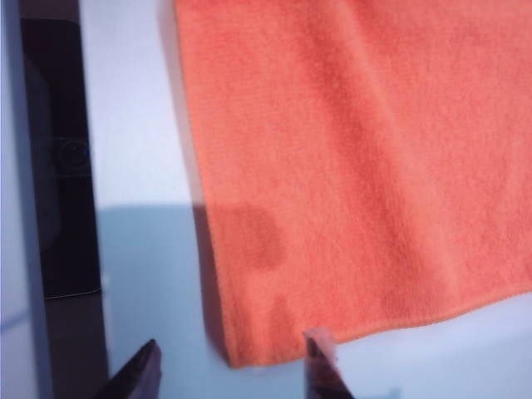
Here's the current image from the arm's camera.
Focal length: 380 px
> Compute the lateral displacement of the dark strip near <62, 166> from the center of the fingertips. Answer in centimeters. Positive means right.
-7.8
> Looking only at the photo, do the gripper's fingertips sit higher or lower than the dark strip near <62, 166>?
Lower.
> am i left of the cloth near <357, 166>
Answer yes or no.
Yes.
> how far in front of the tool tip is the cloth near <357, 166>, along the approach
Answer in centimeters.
9.0
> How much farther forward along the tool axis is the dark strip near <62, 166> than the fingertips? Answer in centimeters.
7.6
